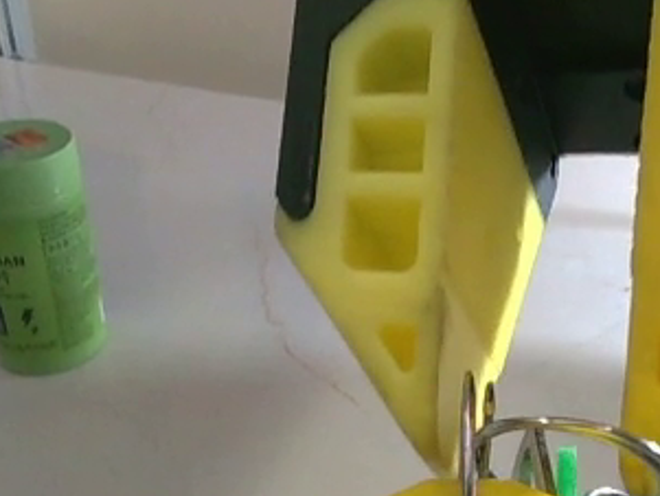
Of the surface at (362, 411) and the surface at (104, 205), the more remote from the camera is the surface at (104, 205).
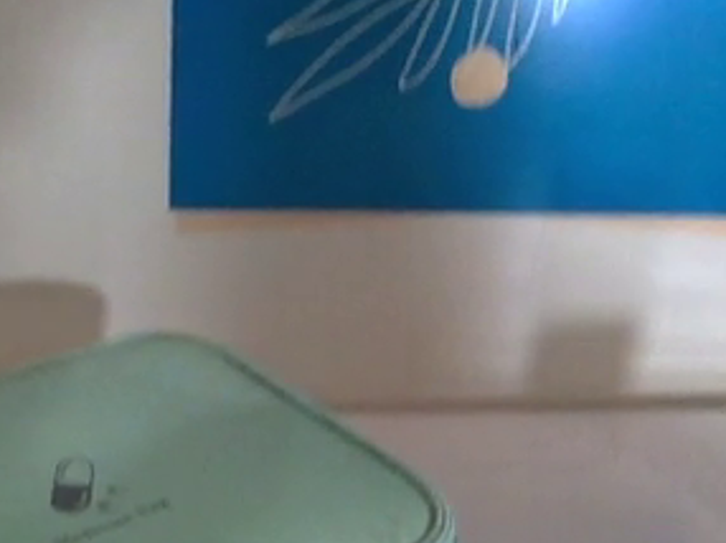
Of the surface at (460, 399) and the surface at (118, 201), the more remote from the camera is the surface at (460, 399).
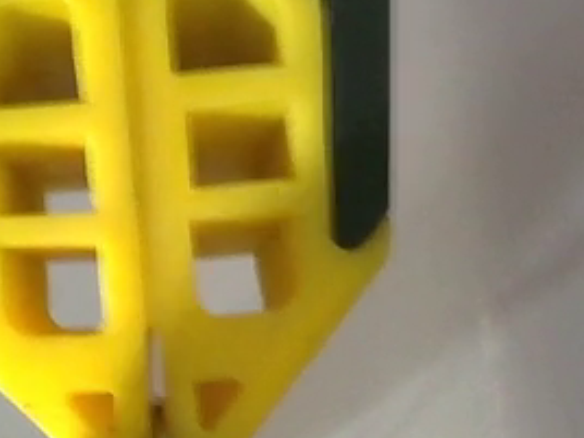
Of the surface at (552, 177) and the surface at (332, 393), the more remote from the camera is the surface at (552, 177).
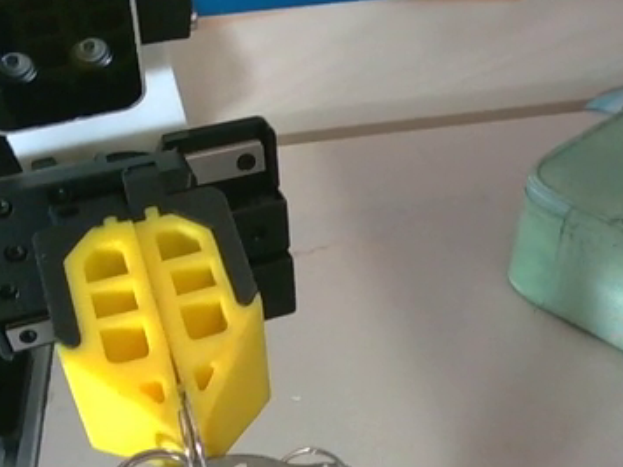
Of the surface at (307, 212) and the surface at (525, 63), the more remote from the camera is the surface at (525, 63).
